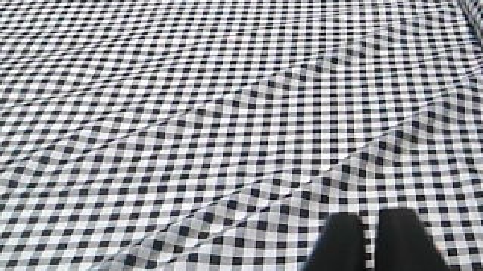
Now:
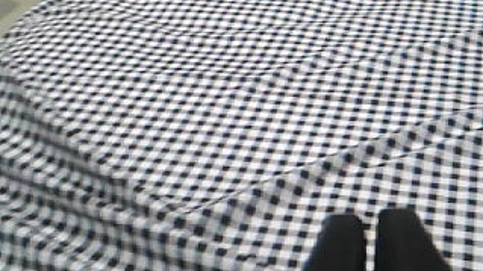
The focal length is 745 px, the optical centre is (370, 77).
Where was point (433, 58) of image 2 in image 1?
[216, 121]
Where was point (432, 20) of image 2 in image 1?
[217, 73]
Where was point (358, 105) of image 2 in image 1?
[121, 196]
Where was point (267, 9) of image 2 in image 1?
[16, 81]
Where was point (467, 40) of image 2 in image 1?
[255, 93]
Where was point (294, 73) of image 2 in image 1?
[43, 164]
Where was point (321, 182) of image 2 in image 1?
out of view
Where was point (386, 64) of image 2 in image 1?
[159, 136]
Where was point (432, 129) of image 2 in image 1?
[209, 216]
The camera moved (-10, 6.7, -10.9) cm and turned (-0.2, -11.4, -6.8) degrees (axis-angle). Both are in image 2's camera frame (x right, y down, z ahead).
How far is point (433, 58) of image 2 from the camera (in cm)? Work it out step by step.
In image 1: (216, 121)
Lens distortion: small
With the camera's turn undone = (216, 121) rotated by (0.2, 11.4, 6.8) degrees = (362, 108)
Disparity in x = 362 - 433 = -71 px
Pixels from centre = 362 - 370 = -8 px
Depth = (focal length * move right - pixels from centre * move ahead) / disparity = (745 * (-10) - (-8) * (-10.9)) / (-71) = (-7450 - 87.2) / (-71) = -7537.2 / (-71) = 106.2 cm
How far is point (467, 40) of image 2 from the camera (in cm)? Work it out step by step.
In image 1: (255, 93)
Lens distortion: small
With the camera's turn undone = (255, 93) rotated by (0.2, 11.4, 6.8) degrees = (403, 85)
Disparity in x = 403 - 467 = -64 px
Pixels from centre = 403 - 370 = 33 px
Depth = (focal length * move right - pixels from centre * move ahead) / disparity = (745 * (-10) - 33 * (-10.9)) / (-64) = (-7450 - (-359.7)) / (-64) = -7090.3 / (-64) = 110.8 cm
